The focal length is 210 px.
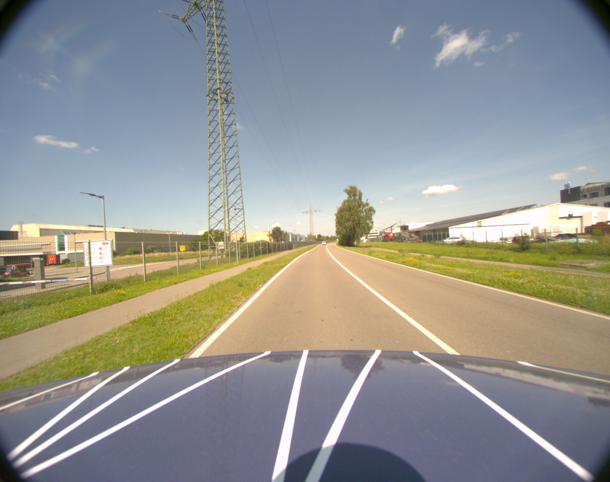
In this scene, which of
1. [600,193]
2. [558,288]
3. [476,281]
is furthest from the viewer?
[600,193]

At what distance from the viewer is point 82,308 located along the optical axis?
636 centimetres

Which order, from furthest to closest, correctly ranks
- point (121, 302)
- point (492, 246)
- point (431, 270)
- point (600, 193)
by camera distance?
point (600, 193), point (492, 246), point (431, 270), point (121, 302)

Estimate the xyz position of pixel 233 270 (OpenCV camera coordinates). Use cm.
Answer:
(-531, 194, 1557)

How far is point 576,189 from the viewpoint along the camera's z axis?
57602 mm

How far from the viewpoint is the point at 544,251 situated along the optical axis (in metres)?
20.2

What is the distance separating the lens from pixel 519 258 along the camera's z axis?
1894 cm

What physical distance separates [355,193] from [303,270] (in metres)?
43.5

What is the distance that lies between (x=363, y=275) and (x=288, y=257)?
539 inches

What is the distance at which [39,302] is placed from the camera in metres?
7.22

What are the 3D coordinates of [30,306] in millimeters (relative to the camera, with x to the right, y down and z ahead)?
(-8748, 1985, 6800)

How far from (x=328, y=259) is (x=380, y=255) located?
533 centimetres

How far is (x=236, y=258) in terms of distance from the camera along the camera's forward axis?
76.0ft

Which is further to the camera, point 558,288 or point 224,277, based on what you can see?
point 224,277

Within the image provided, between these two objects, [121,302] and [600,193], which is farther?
[600,193]

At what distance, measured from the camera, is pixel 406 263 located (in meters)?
13.3

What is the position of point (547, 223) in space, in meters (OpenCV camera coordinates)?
(48.08, -3.88, 42.73)

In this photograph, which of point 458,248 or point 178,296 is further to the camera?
point 458,248

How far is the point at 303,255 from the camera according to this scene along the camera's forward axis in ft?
90.2

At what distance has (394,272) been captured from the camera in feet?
36.0

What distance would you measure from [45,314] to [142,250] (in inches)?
201

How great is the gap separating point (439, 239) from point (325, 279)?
3853 centimetres

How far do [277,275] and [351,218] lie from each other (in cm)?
4284
